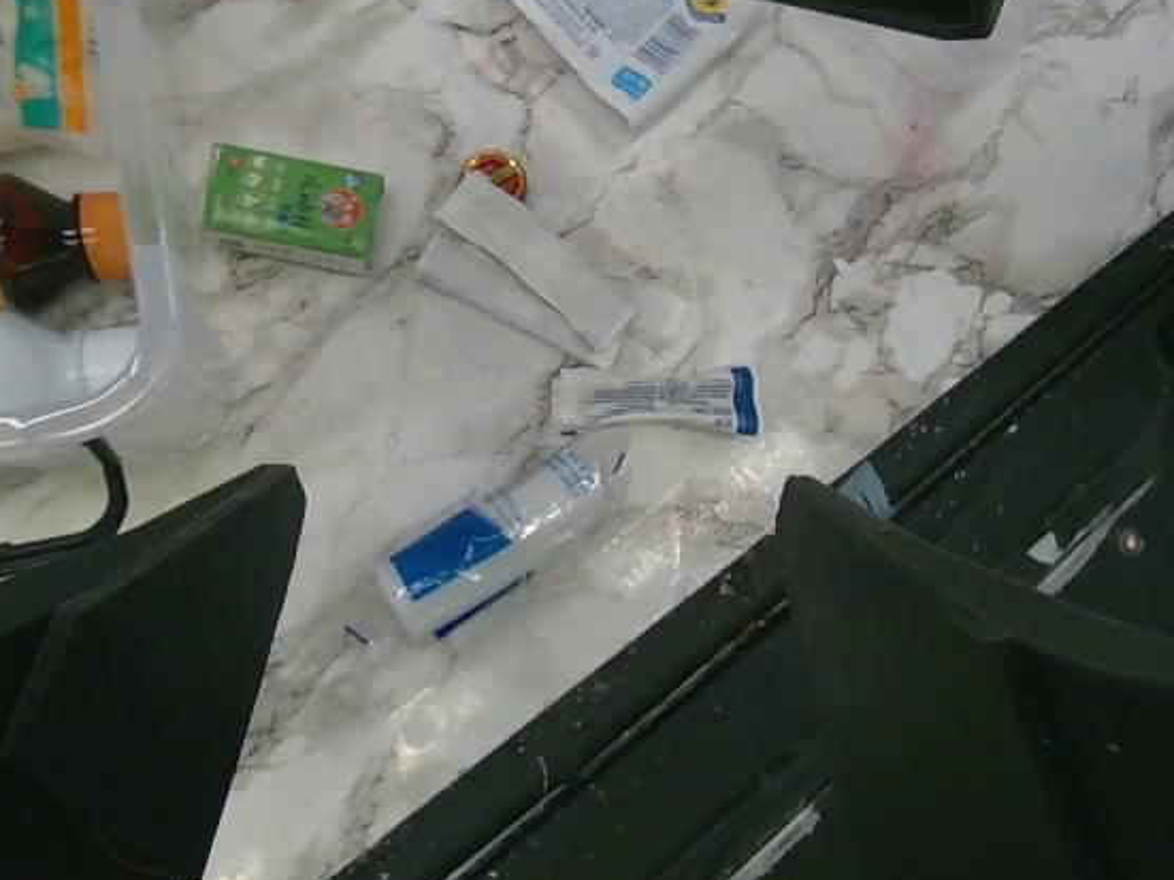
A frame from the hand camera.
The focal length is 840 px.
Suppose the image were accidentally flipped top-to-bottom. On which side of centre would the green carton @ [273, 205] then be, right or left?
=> left
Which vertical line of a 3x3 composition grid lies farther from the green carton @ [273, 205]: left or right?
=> right
